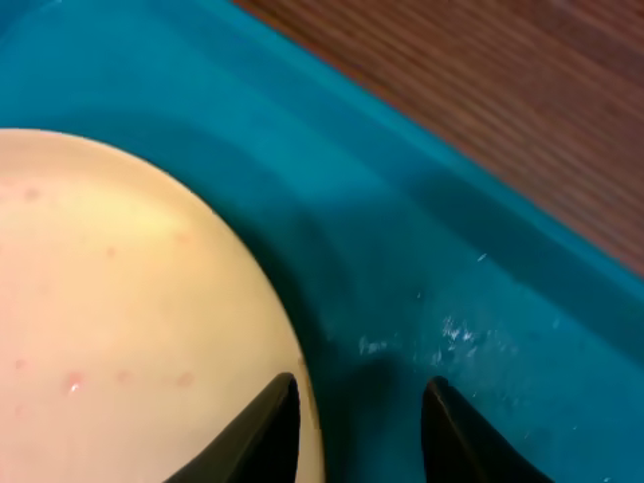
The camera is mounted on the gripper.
the yellow-green plate at (67, 269) approach depth from the gripper tips (millimeters): 49
planar gripper move to the yellow-green plate at (67, 269) (millimeters): left 93 / up 5
L/R of the tray at (471, 334) w.r.t. gripper: right
